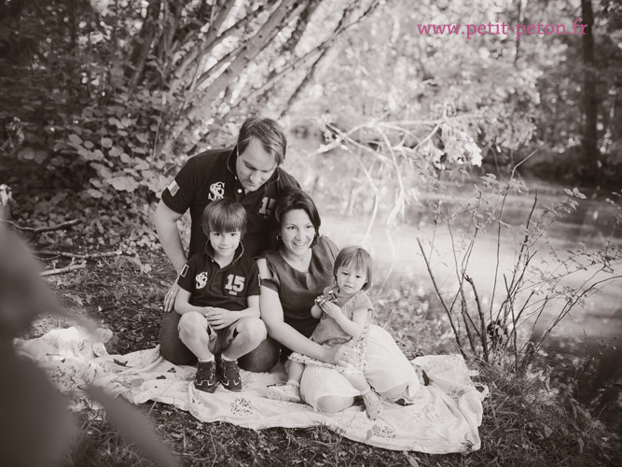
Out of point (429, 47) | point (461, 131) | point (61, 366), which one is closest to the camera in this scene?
point (61, 366)

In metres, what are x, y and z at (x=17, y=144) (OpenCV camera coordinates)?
(-2.39, -0.72, 4.09)

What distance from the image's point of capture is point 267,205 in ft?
8.91

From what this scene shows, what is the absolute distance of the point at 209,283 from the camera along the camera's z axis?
2483mm

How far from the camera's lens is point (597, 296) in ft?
16.0

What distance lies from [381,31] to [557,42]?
9305 millimetres

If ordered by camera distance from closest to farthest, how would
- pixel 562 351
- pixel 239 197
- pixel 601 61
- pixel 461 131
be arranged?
pixel 239 197
pixel 562 351
pixel 461 131
pixel 601 61

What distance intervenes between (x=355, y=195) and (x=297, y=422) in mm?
5484

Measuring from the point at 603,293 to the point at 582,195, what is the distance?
8.90 feet

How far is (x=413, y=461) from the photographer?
6.94 feet

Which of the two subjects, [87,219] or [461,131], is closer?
[87,219]

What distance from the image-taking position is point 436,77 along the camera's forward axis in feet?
27.1

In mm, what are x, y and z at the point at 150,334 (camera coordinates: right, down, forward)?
(-951, 600, 3009)

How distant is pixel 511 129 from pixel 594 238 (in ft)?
7.35

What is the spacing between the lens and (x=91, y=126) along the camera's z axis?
436 cm

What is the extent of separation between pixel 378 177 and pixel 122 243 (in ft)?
14.3

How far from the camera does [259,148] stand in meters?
2.37

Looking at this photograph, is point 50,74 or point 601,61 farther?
point 601,61

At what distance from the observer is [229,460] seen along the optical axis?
76.9 inches

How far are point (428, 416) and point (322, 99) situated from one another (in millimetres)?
6715

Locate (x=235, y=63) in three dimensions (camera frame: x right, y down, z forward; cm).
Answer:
(-71, -160, 479)

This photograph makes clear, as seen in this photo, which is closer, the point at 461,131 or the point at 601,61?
the point at 461,131

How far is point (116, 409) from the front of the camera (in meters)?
0.41
